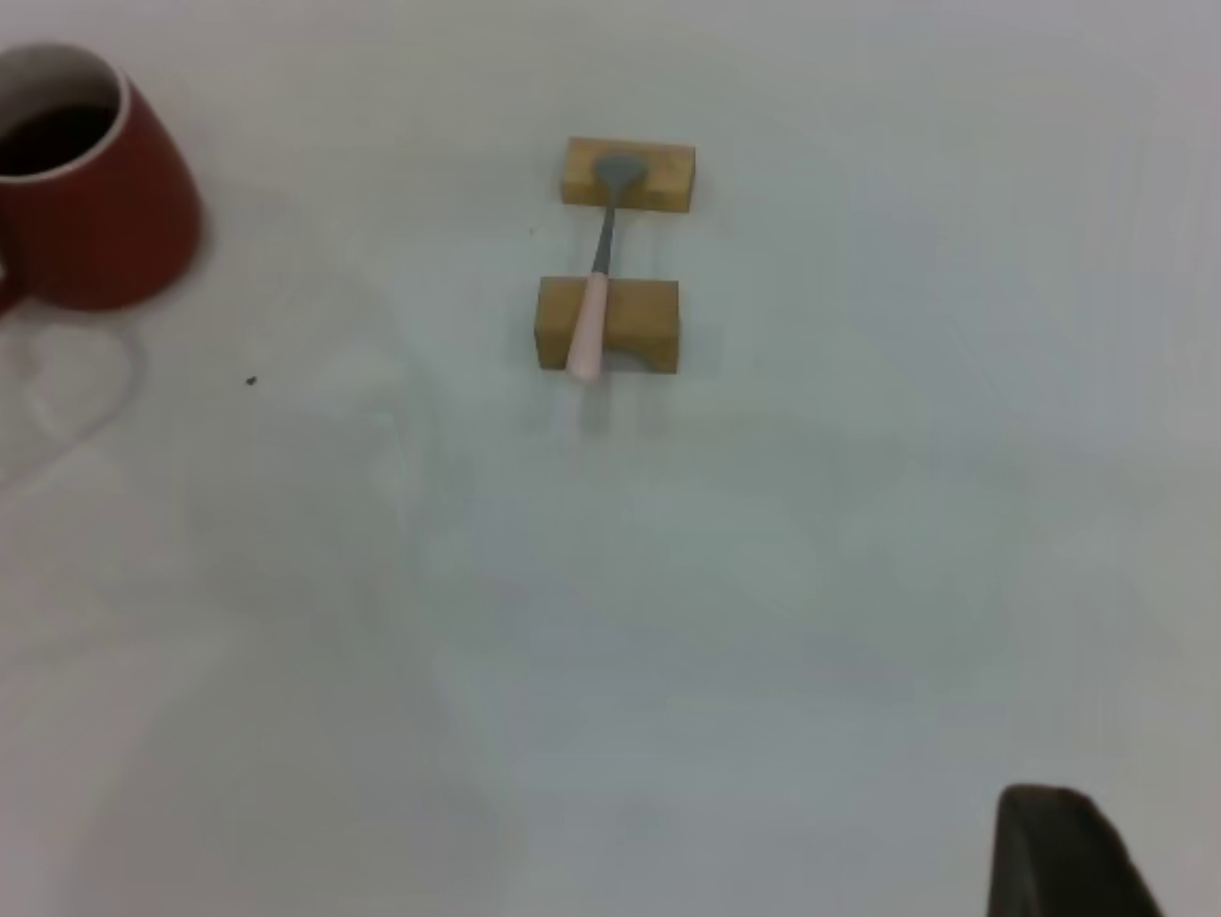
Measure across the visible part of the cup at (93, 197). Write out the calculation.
Real size ≈ 10.6 cm
Opposite edges: (93, 54), (93, 309)
Size in pixels = 309 - 54 = 255 px
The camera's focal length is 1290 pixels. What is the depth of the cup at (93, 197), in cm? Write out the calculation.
Depth = focal length × real size / size in pixels = 1290 × 10.6 / 255 = 53.6 cm
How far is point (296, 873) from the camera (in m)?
0.46
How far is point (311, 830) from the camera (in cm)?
46.9
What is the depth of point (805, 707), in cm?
49.3
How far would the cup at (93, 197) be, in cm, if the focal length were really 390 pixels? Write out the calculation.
Depth = focal length × real size / size in pixels = 390 × 10.6 / 255 = 16.2 cm
